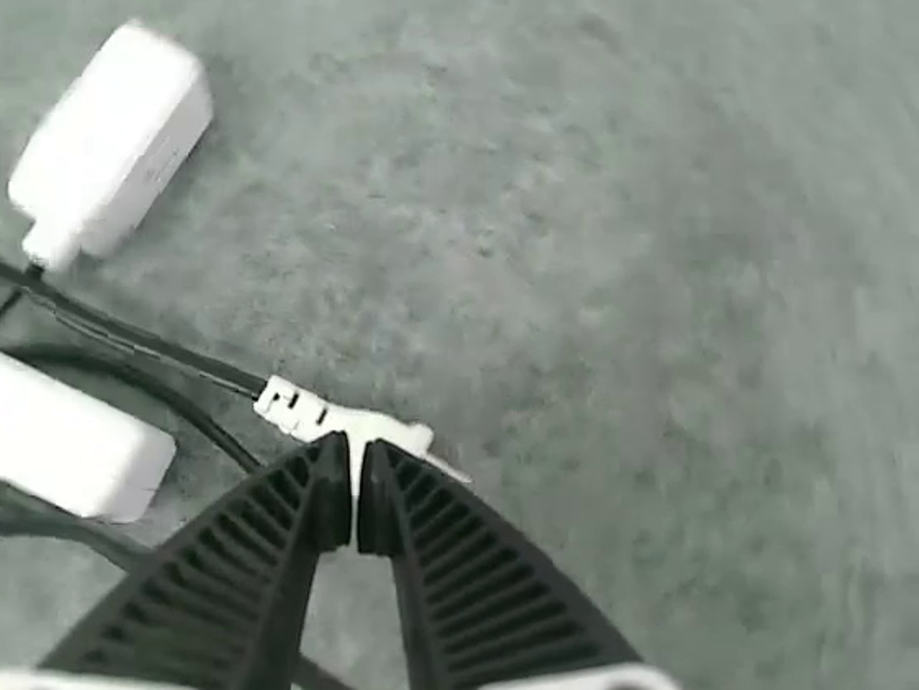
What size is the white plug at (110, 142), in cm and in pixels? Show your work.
Actual size ≈ 6.1 cm
Endpoints: (30, 257), (179, 47)
Size in pixels = √((179 - 30)² + (257 - 47)²) = 257 px
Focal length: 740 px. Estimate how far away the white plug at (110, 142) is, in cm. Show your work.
Distance from the camera = focal length · actual size / size in pixels = 740 · 6.1 / 257 = 17.6 cm
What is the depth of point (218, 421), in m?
0.186
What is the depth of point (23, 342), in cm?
18.6
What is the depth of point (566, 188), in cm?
20.7
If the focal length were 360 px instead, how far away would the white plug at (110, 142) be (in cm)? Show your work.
Distance from the camera = focal length · actual size / size in pixels = 360 · 6.1 / 257 = 8.5 cm
